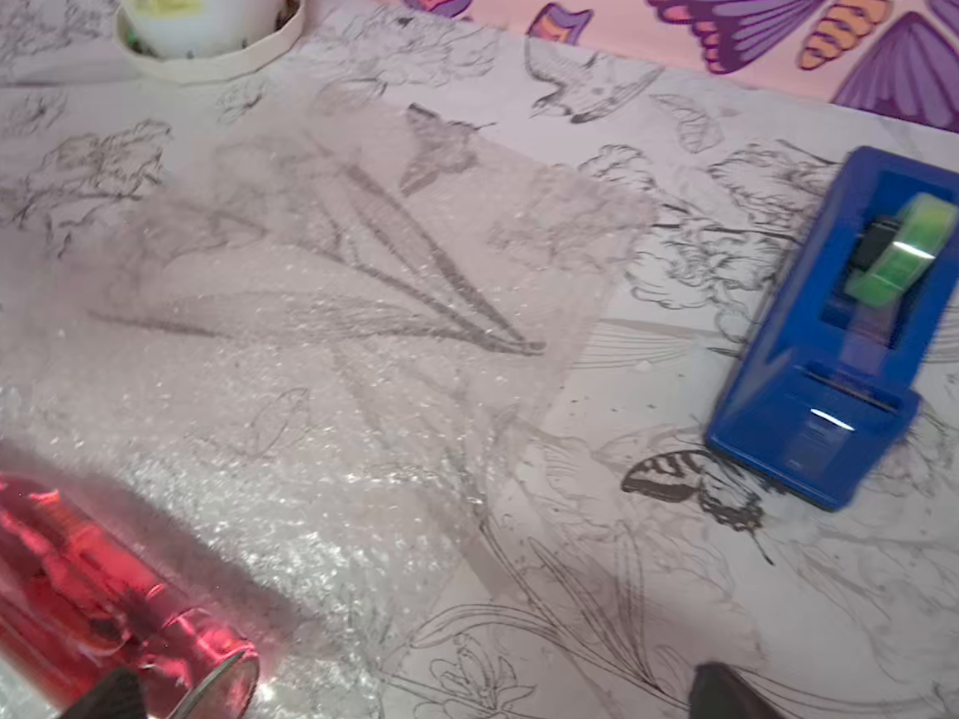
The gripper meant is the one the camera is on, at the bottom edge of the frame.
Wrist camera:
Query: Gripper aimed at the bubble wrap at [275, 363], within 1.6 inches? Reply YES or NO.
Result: NO
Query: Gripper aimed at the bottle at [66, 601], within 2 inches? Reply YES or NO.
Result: NO
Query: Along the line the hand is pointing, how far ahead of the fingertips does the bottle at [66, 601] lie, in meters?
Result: Close to 0.08 meters.
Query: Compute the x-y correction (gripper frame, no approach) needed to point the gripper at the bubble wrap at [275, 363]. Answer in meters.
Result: The gripper should go 0.08 meters to the left and 0.04 meters down.
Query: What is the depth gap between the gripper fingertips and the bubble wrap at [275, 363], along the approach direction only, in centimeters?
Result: 22 centimeters in the pointing direction.
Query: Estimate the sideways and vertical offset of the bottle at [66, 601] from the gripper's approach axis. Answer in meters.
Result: Aligning the claw with the bottle at [66, 601] in the end effector's frame takes 0.13 meters to the left and 0.07 meters down.
